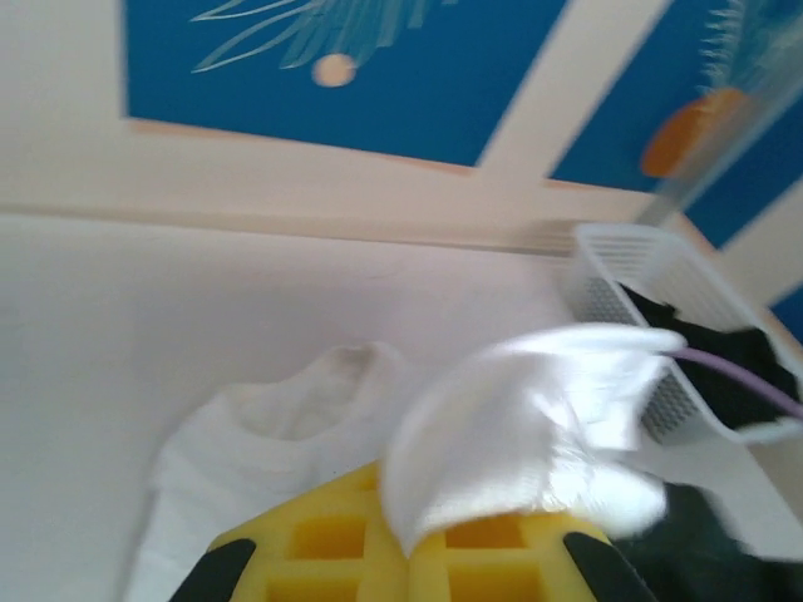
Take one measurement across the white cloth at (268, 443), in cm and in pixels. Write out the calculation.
Real size: about 29.1 cm
Opposite edges: (147, 527), (399, 355)
Apparent size = sqrt((399 - 147)^2 + (527 - 355)^2) = 305 px
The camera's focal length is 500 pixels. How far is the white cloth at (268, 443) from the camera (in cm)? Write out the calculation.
Distance = focal length * real size / apparent size = 500 * 29.1 / 305 = 47.7 cm
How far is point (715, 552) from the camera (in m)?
0.211
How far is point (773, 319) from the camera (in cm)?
71.3
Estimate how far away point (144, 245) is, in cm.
53.4
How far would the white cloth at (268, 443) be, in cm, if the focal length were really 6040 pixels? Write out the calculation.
Distance = focal length * real size / apparent size = 6040 * 29.1 / 305 = 576.3 cm
